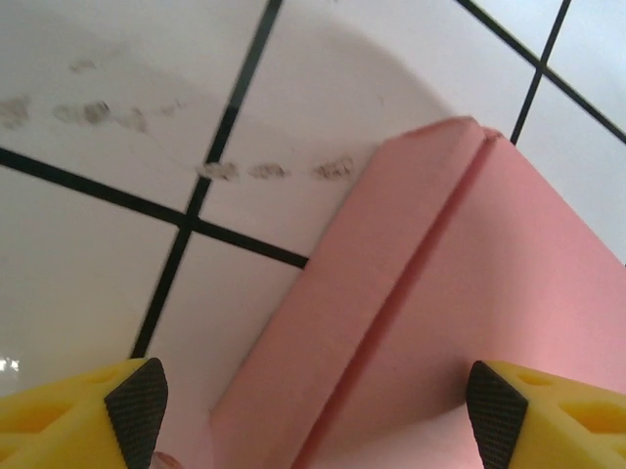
What lateral offset do the fingertips have to make up to be aligned with the pink paper box at (453, 261)? Answer in a sentence. With respect to the gripper tips, the lateral displacement of the pink paper box at (453, 261) is 3.2 centimeters right.
The pink paper box at (453, 261) — depth? Answer in a sentence. The camera sees the pink paper box at (453, 261) at a depth of 9.1 centimeters.
Robot, how far up or down in your own frame do you need to shift to line up with the pink paper box at (453, 261)? Answer in a sentence. From the hand camera's perspective, the pink paper box at (453, 261) is offset from the gripper centerline by 2.7 centimeters up.
